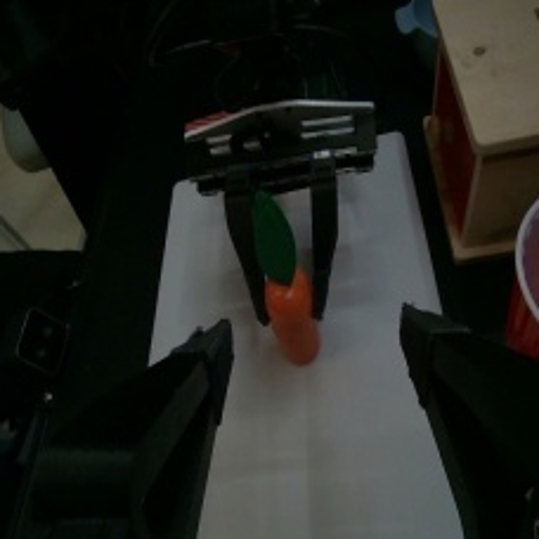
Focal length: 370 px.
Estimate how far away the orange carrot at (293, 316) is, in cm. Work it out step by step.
Physical span ~ 2.7 cm
Endpoints: (273, 320), (310, 314)
Apparent span = sqrt((310 - 273)**2 + (320 - 314)**2) = 37 px
Depth = focal length * physical span / apparent span = 370 * 2.7 / 37 = 27.0 cm
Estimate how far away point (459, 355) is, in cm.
8.7
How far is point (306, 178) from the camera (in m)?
0.276
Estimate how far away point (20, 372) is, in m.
0.335
